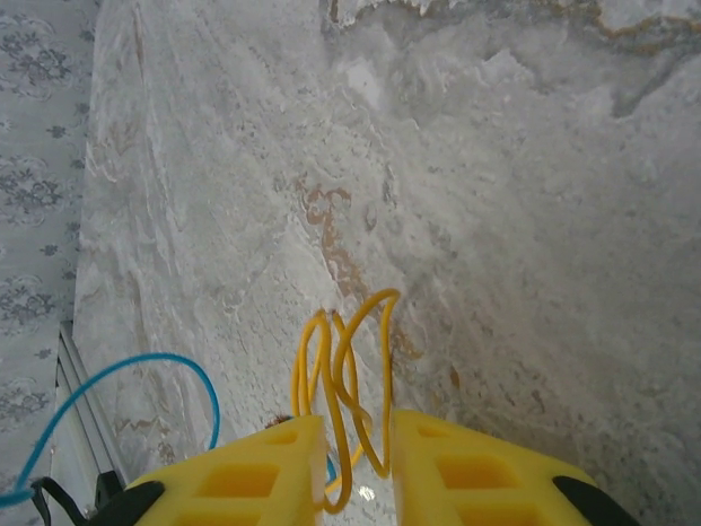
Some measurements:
> Let me know the depth of point (x=621, y=17). Answer in inches. Round it. Reply in plain English.
Point (x=621, y=17) sits about 3 inches away.
> Let me know the depth of point (x=682, y=492). Answer in inches. Round it. Reply in plain English.
Point (x=682, y=492) sits about 3 inches away.
> Let me know the depth of point (x=298, y=212). Answer in inches. Round it. Reply in plain English.
Point (x=298, y=212) sits about 6 inches away.
> Let me know the depth of point (x=1, y=191). Answer in inches. Round it. Reply in plain English.
Point (x=1, y=191) sits about 15 inches away.
> Let me know the depth of point (x=108, y=160). Answer in inches. Round it. Reply in plain English.
Point (x=108, y=160) sits about 12 inches away.
